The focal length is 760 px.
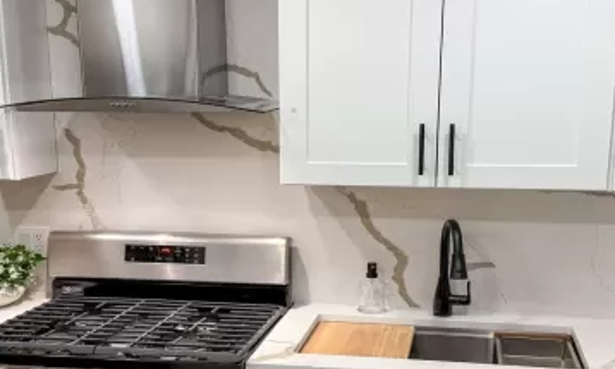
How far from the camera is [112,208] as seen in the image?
2790mm

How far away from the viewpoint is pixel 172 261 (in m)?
2.66

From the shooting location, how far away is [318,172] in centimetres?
233

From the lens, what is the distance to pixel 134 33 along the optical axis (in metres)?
2.37

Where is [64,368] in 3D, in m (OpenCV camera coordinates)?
(-0.70, 0.53, 2.13)

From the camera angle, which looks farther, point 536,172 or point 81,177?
point 81,177

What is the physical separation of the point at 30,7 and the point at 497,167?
5.38 ft

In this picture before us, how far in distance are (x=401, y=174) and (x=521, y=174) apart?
1.14 ft

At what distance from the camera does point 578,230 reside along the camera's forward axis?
8.23 feet

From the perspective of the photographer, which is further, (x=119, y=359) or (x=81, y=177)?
(x=81, y=177)

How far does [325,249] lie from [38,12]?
4.26 feet

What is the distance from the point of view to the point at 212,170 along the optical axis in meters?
2.71

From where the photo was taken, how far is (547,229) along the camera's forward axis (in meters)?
2.52

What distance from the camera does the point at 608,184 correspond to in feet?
7.20

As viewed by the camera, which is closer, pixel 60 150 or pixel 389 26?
pixel 389 26

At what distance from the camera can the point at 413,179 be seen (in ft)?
7.51

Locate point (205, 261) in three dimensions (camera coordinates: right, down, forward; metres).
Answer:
(-0.36, 0.27, 2.64)

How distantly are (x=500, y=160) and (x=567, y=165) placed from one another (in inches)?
7.4

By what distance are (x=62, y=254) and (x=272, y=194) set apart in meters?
0.80

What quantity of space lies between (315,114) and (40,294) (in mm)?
1302

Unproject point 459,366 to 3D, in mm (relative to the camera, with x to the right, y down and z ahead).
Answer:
(420, 504, 2080)
